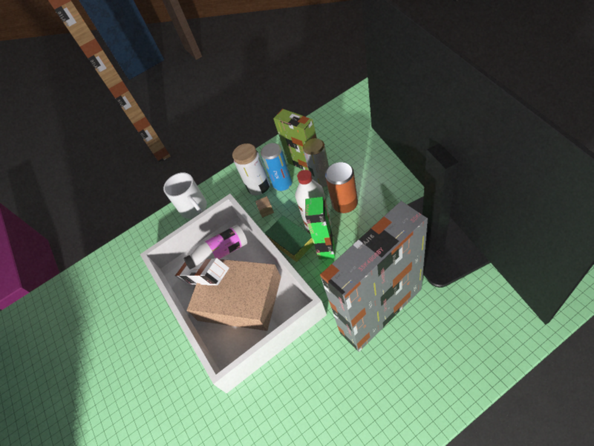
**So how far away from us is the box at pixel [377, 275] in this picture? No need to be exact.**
It's about 686 mm away.

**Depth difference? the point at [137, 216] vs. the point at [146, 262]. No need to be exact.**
Roughly 1114 mm.

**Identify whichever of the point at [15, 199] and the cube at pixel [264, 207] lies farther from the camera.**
I'd go with the point at [15, 199].

